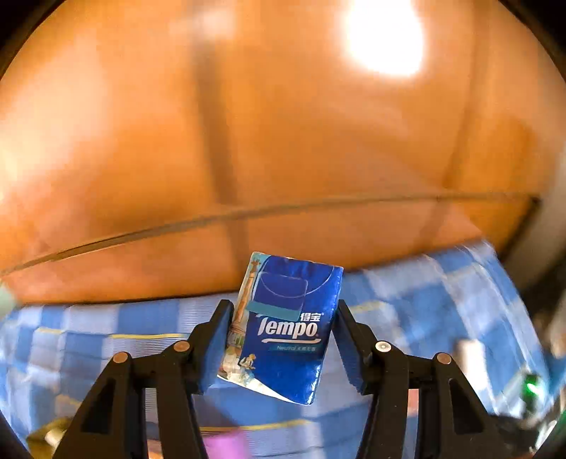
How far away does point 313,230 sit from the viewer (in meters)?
0.327

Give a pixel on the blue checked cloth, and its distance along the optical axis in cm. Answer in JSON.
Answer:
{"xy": [442, 300], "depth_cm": 33.7}

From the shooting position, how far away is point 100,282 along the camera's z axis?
315mm

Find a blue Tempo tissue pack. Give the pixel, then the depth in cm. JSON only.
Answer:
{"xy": [287, 328], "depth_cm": 10.5}

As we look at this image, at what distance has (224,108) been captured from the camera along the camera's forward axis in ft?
0.588

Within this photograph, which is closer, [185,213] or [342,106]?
[342,106]

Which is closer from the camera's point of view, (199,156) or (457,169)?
(199,156)

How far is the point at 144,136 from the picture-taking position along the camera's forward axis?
17.6 centimetres

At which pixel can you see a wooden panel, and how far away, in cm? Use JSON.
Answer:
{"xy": [248, 124], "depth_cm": 19.7}

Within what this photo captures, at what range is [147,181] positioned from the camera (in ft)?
0.701

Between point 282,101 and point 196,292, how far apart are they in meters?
0.347

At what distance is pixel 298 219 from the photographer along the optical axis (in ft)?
0.998

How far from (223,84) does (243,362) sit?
0.747ft

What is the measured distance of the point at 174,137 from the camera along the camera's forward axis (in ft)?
0.616

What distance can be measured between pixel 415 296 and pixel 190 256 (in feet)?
1.337

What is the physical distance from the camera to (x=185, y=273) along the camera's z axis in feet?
1.126

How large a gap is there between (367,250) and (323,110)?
27.2 cm

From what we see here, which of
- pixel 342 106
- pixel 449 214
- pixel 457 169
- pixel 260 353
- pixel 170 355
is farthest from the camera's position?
pixel 449 214

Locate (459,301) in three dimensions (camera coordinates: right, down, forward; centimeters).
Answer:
(37.2, 11.6, 32.9)

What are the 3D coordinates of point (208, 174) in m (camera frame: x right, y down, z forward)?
(-0.083, -0.082, 0.230)
